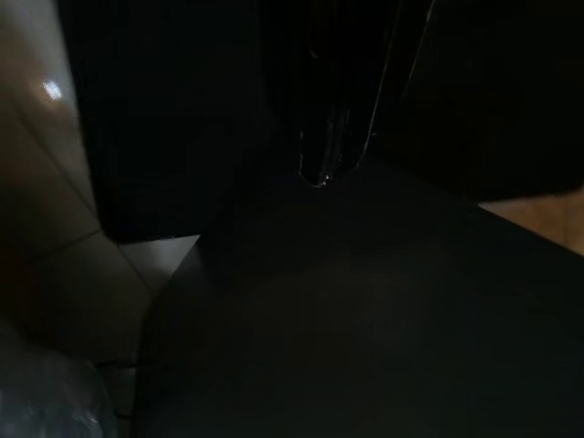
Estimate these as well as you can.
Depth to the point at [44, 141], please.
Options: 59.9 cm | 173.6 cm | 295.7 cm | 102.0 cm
59.9 cm
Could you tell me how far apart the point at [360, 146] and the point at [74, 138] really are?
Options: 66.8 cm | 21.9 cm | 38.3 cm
66.8 cm
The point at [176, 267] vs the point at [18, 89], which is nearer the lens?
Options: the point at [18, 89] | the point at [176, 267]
the point at [18, 89]
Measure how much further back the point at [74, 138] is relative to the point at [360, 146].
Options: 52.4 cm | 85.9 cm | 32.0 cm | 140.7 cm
52.4 cm
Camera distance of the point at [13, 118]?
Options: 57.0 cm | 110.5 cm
57.0 cm
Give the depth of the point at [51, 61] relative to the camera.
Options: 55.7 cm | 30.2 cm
55.7 cm
